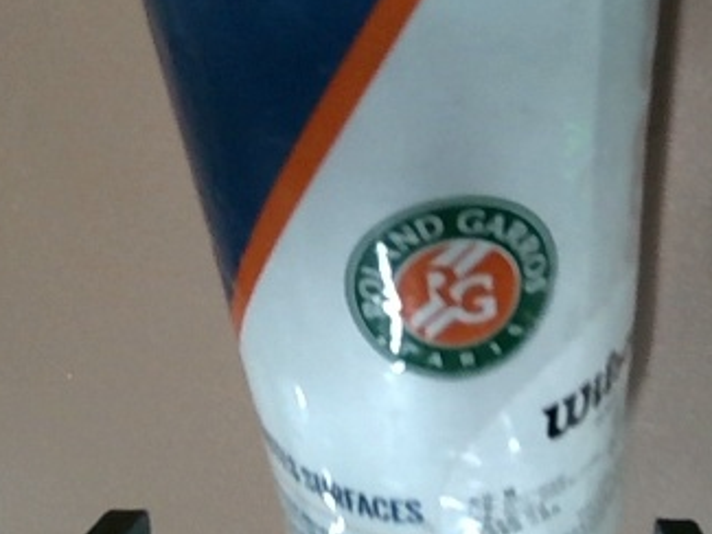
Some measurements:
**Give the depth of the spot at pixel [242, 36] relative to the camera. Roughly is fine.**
about 10 cm

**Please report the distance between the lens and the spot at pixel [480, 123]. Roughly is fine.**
about 10 cm

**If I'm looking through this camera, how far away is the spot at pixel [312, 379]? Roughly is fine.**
about 13 cm

